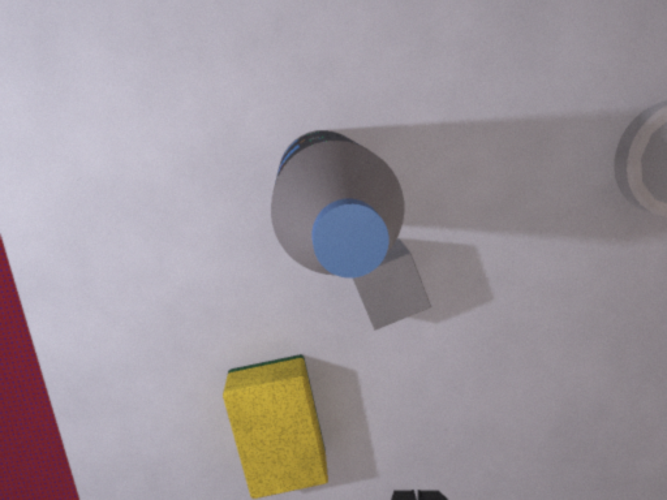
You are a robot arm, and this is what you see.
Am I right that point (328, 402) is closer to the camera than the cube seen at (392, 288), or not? Nope.
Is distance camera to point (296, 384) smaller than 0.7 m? Yep.
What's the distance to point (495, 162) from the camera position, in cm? ~42.4 cm.
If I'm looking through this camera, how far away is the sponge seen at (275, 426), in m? ~0.424 m.
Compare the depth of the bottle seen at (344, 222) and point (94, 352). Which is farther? Point (94, 352).
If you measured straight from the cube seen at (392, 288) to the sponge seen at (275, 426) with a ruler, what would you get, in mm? ~143 mm.
